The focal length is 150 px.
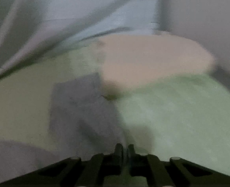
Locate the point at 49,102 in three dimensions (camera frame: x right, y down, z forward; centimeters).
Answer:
(-11.7, 1.3, 24.4)

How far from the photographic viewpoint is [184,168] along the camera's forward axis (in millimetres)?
67

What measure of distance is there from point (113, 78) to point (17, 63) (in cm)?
34.0

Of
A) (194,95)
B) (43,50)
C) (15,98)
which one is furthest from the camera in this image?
(43,50)

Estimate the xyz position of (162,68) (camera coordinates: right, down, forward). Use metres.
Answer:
(0.078, -0.044, 0.237)

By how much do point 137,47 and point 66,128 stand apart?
0.655ft

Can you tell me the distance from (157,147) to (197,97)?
125 millimetres

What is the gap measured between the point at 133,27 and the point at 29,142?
0.448m

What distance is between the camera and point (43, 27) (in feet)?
1.227

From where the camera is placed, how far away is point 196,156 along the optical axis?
5.64 inches

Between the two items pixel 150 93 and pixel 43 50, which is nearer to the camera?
pixel 150 93

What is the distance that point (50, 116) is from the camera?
8.26 inches

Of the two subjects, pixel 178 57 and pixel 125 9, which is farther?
pixel 125 9

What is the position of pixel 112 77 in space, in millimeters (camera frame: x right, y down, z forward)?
(-4, -24, 228)

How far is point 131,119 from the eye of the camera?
0.652 feet

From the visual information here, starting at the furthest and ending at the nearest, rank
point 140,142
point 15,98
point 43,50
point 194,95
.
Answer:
point 43,50 → point 15,98 → point 194,95 → point 140,142

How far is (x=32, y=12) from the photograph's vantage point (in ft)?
1.079

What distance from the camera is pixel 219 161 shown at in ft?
0.432

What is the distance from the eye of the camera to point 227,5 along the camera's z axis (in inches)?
8.72

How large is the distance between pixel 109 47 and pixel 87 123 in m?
0.183

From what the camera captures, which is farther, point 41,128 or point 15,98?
point 15,98

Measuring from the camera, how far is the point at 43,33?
0.381 m

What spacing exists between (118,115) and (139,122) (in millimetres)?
30
